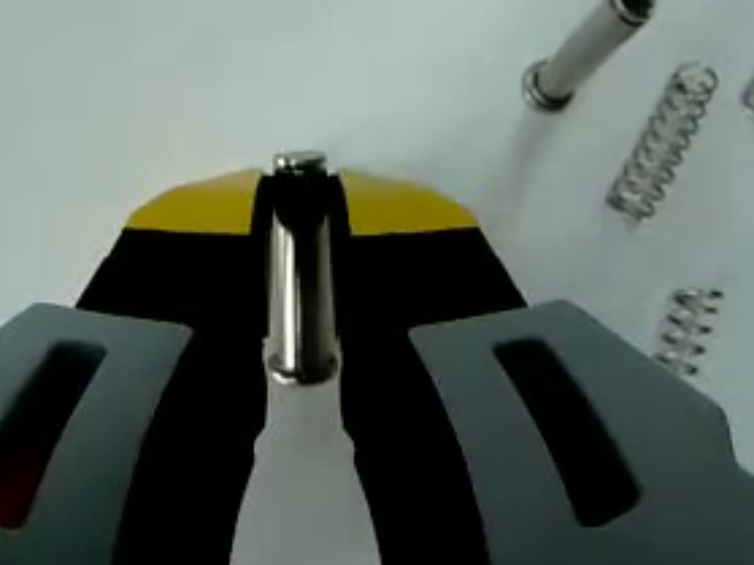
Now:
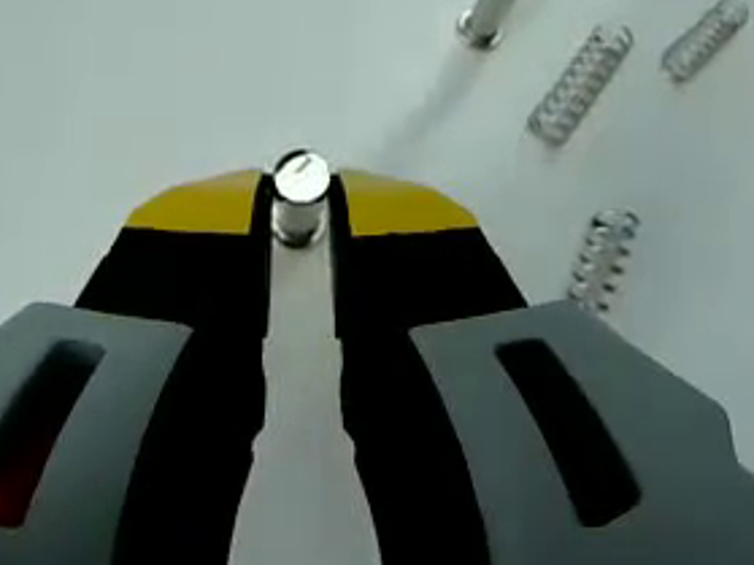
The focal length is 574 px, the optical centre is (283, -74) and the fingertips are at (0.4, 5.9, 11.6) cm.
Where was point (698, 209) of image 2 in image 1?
out of view
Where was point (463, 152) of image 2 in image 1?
[531, 224]
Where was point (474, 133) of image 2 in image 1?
[546, 217]
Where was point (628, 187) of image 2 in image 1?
[711, 253]
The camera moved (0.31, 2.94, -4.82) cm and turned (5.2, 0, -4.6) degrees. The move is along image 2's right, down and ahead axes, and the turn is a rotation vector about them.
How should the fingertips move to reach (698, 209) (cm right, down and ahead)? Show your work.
Same point in image 1: out of view, so can't triangulate
Depth by eye ≈ 14.4 cm
Right of the camera ≈ 14.6 cm
Down from the camera ≈ 10.0 cm
Offset = (right, down, depth) - fingertips = (14.6, 10.0, 14.4) - (0.4, 5.9, 11.6) = (14.2, 4.1, 2.8) cm
Between the fingers? no
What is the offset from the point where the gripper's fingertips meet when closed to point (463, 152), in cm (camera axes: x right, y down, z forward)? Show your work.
Same point in image 1: (531, 224)
Lens distortion: too large to triangulate
Depth by eye ≈ 16.6 cm
Right of the camera ≈ 5.7 cm
Down from the camera ≈ 7.2 cm
Offset = (right, down, depth) - fingertips = (5.7, 7.2, 16.6) - (0.4, 5.9, 11.6) = (5.3, 1.3, 5.0) cm
Between the fingers? no
